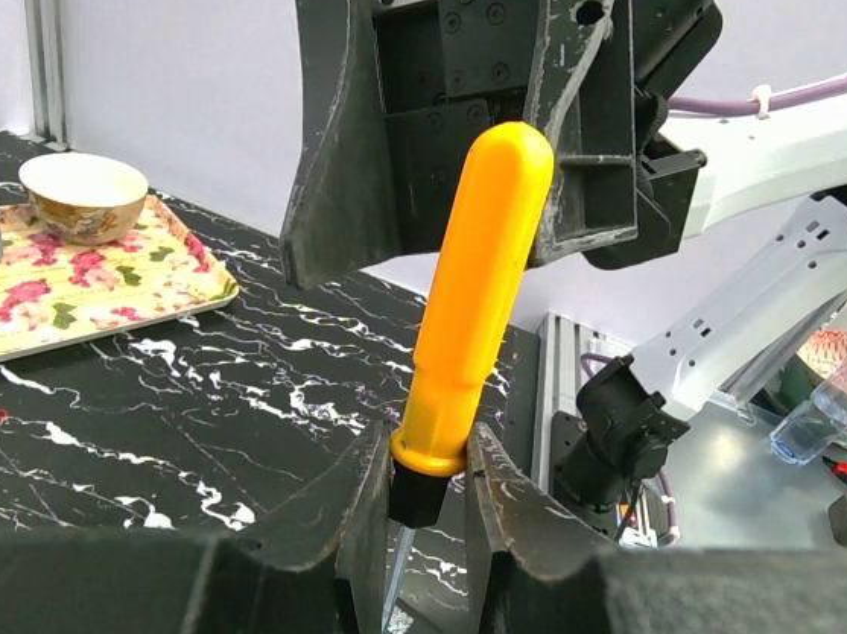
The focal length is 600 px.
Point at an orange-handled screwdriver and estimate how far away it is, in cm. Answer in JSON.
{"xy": [507, 177], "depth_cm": 10.9}
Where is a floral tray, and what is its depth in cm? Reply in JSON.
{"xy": [57, 294], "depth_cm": 55.8}
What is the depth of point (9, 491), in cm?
41.3
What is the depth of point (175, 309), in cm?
59.6
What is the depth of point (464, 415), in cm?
12.8
